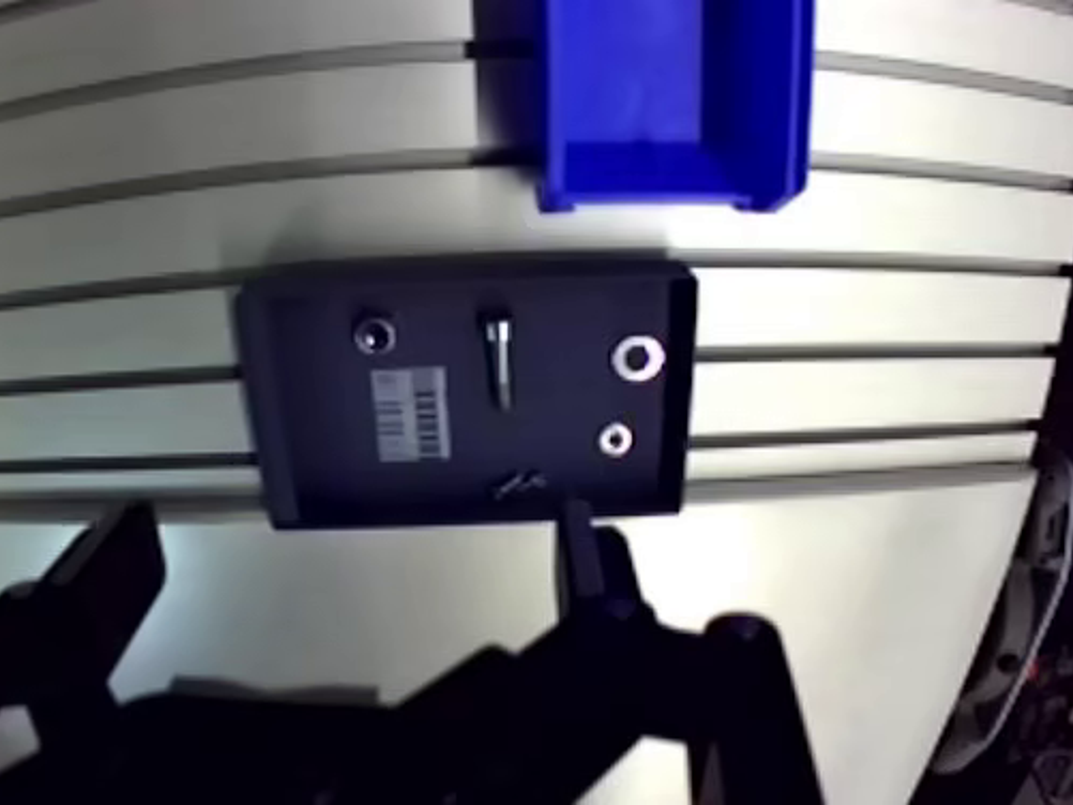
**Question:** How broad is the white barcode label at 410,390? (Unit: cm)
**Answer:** The white barcode label at 410,390: about 3.5 centimeters.

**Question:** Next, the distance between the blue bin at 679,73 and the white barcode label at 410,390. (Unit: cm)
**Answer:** approx 19.8 centimeters

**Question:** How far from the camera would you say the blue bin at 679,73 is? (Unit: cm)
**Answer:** The depth is 34.0 centimeters.

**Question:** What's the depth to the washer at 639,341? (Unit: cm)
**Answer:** Approximately 39.0 centimeters.

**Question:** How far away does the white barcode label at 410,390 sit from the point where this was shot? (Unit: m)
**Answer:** The depth is 0.401 meters.

